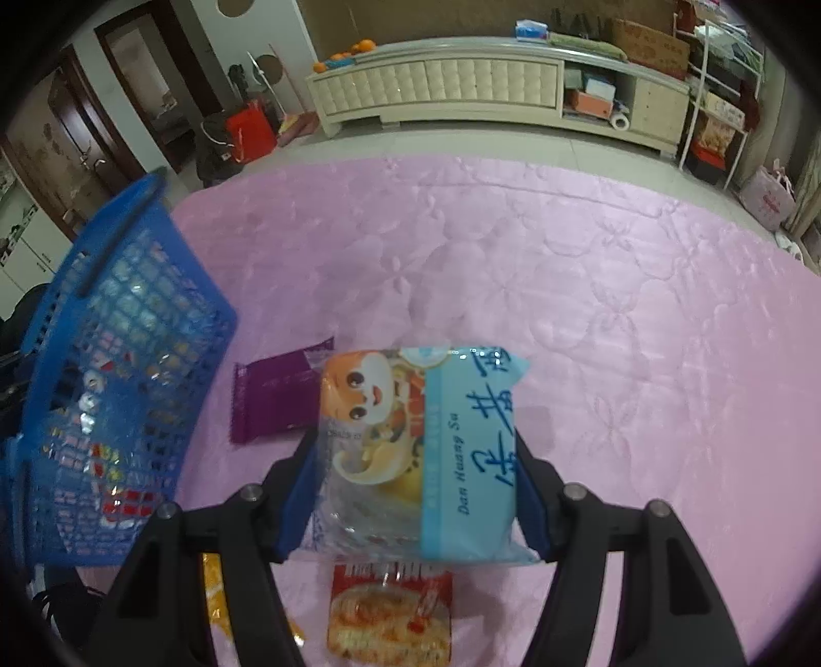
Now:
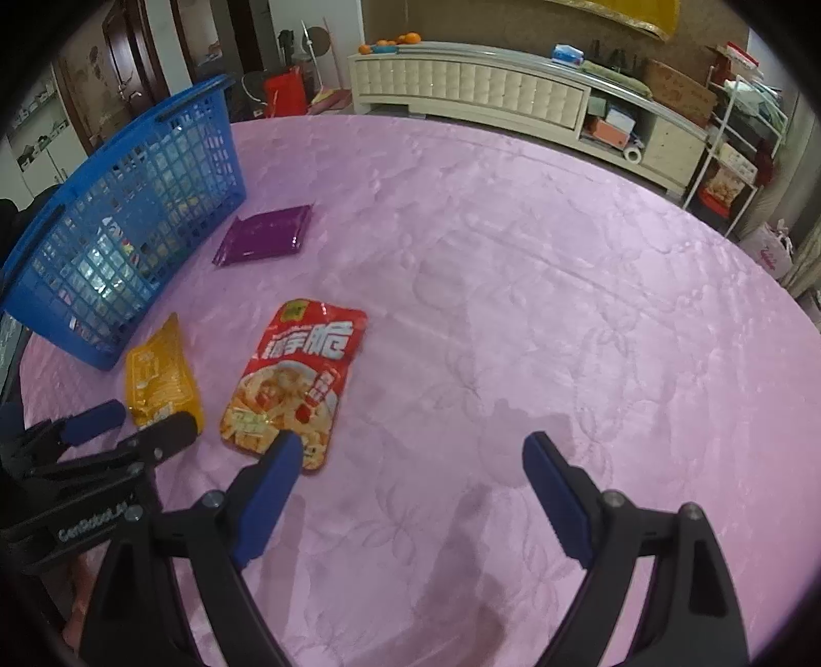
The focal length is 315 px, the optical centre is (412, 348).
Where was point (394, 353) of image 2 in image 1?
hidden
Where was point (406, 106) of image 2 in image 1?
[377, 118]
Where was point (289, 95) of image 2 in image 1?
[254, 130]
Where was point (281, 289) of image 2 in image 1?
hidden
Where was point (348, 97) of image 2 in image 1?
[315, 120]
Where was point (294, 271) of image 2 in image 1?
hidden
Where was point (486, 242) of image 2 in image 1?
[567, 365]
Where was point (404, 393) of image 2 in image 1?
[513, 588]
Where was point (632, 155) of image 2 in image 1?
[620, 123]
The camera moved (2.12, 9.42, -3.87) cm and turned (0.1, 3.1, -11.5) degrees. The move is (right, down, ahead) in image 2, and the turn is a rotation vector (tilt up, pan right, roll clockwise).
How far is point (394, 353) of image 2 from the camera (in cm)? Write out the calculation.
Same point in image 1: hidden, so can't triangulate
Estimated depth ≈ 15.7 cm
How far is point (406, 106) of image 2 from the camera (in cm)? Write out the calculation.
Same point in image 1: (377, 118)
Lens distortion: too large to triangulate
Estimated depth ≈ 125.3 cm
